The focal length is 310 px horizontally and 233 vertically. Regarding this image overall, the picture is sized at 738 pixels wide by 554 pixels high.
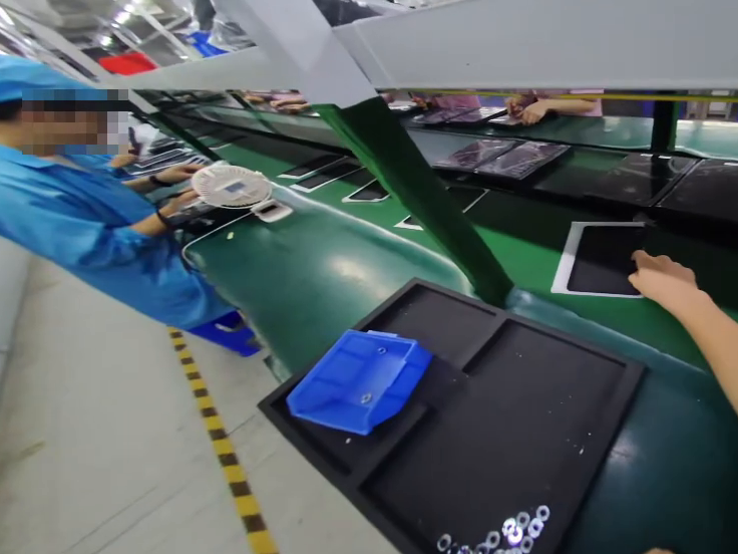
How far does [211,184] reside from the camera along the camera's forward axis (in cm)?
120.1

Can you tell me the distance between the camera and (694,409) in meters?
0.259

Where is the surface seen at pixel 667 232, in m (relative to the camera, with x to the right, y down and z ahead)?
(0.474, -0.091, 0.394)

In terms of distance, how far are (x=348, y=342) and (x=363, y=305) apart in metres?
0.138

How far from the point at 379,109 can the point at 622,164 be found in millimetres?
626

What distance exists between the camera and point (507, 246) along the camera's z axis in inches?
24.11

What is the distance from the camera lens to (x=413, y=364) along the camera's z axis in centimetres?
47.8

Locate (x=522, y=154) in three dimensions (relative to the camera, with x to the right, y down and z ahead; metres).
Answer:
(0.374, -0.470, 0.823)

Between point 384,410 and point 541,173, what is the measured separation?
0.729 meters

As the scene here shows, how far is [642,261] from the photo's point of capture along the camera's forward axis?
1.125 ft

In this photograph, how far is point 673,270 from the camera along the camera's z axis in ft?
0.988

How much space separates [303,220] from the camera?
44.26 inches

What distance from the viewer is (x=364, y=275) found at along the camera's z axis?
762 millimetres

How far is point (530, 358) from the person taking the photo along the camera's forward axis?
1.335 ft

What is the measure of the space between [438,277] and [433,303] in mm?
75

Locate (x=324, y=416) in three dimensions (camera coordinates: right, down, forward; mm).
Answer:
(-41, 229, 520)
